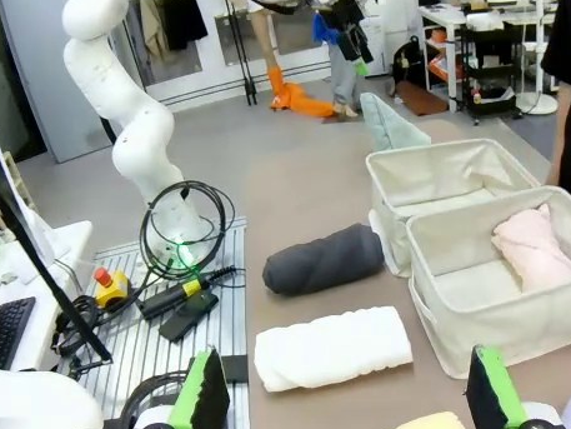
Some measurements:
### Suppose the pink towel at (527, 243) gets bumped leftward in the photo. Does that move it toward the centre?
yes

### To tow the pink towel at (527, 243) toward the nearer side edge of the picture, do you pull it right?
yes

